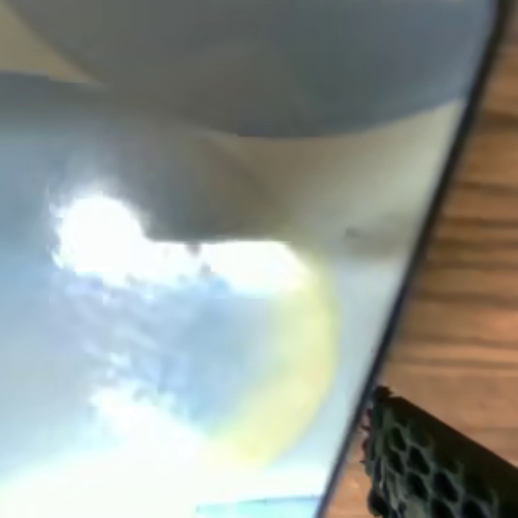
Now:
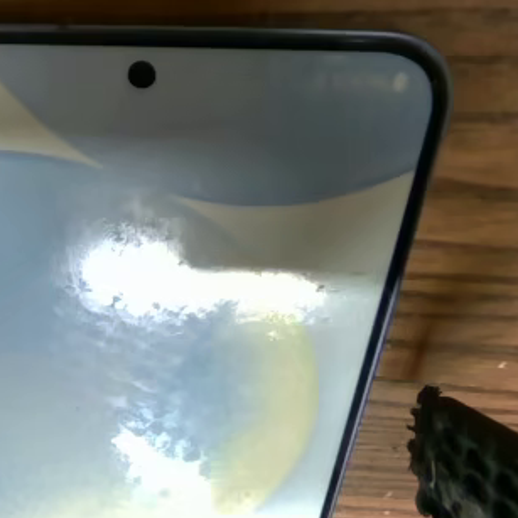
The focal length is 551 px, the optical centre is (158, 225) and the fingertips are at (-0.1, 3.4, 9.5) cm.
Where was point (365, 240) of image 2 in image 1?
[400, 180]
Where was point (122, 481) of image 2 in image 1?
[118, 443]
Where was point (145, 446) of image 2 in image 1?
[148, 405]
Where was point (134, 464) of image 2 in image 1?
[133, 426]
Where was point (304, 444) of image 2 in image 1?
[320, 400]
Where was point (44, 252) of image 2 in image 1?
[41, 192]
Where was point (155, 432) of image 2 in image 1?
[159, 391]
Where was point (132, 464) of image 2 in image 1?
[131, 427]
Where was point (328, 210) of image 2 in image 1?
[363, 143]
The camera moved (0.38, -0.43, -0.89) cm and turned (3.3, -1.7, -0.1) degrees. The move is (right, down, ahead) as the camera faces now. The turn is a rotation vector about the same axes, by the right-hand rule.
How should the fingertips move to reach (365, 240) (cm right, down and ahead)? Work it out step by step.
Same point in image 1: (400, 180)
Lens distortion: small
With the camera's turn undone = (400, 180) rotated by (-3.3, 1.7, 0.1) degrees = (419, 212)
Shift in x = 419 - 365 = 54 px
Pixels from centre = 419 - 158 = 261 px
Depth = (focal length · move right - pixels from centre · move ahead) / shift = (551 · 0.38 - 261 · (-0.89)) / 54 = (209.38 - (-232.29)) / 54 = 441.67 / 54 = 8.2 cm
Right of the camera = (x - centre x) · depth / focal length = (365 - 158) · 8.2 / 551 = 3.1 cm
Down from the camera = (y - centre y) · depth / focal length = (240 - 225) · 8.2 / 551 = 0.2 cm
From the fingertips = (right, down, depth) - fingertips = (3.1, 0.2, 8.2) - (-0.1, 3.4, 9.5) = (3.2, -3.2, -1.3) cm
Between the fingers? no
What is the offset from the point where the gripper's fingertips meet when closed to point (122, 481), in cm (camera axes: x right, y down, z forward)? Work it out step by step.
Same point in image 1: (118, 443)
Lens distortion: small, but the shift is too small to rely on once the turn is undone
Estimated depth ≈ 10.9 cm
Right of the camera = (x - centre x) · depth / focal length = (122 - 158) · 10.9 / 551 = -0.7 cm
Down from the camera = (y - centre y) · depth / focal length = (481 - 225) · 10.9 / 551 = 5.1 cm
From the fingertips = (right, down, depth) - fingertips = (-0.7, 5.1, 10.9) - (-0.1, 3.4, 9.5) = (-0.6, 1.7, 1.4) cm
Between the fingers? no
